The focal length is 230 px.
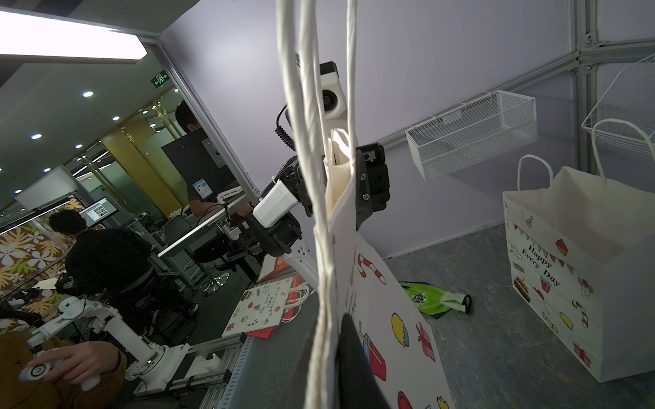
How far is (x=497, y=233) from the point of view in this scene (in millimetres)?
725

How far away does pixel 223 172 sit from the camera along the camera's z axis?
922 mm

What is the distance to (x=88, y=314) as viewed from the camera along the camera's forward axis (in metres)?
0.727

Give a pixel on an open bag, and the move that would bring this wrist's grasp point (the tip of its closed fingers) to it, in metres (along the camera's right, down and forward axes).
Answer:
[581, 269], offset (0.367, 0.046, 0.239)

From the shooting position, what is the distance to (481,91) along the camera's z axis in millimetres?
644

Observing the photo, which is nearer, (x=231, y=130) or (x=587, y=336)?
(x=587, y=336)

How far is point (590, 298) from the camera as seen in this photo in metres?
0.337

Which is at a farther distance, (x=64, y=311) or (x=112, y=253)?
(x=112, y=253)

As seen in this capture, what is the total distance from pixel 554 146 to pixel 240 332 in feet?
3.958

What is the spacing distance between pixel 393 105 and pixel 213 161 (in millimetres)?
691

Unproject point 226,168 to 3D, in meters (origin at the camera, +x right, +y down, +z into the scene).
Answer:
(-0.415, -0.114, 0.926)

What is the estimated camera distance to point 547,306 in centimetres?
45.9

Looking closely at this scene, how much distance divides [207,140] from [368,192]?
2.702 ft

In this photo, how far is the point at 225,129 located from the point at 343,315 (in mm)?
818

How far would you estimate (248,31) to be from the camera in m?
0.638

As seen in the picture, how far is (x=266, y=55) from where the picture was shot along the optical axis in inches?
25.98

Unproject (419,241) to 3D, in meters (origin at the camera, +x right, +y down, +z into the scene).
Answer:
(0.334, 0.147, 0.846)
